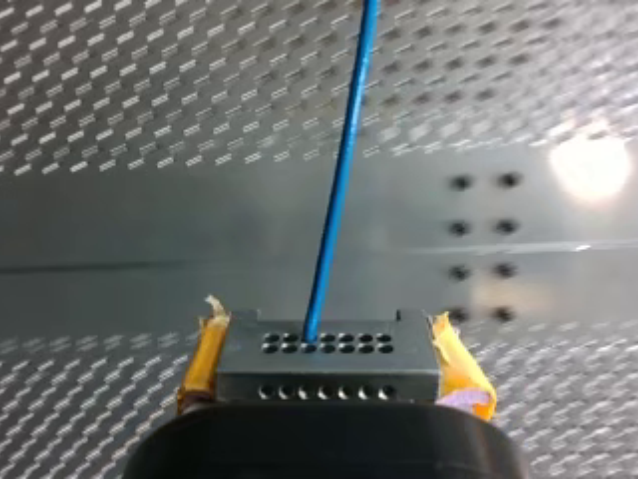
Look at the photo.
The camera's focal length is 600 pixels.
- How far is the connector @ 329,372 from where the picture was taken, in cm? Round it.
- Around 10 cm
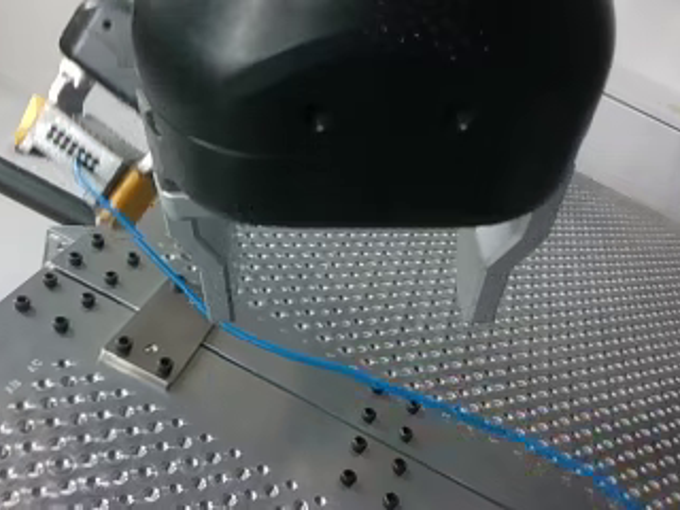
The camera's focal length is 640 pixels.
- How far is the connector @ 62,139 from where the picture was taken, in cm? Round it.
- Around 28 cm
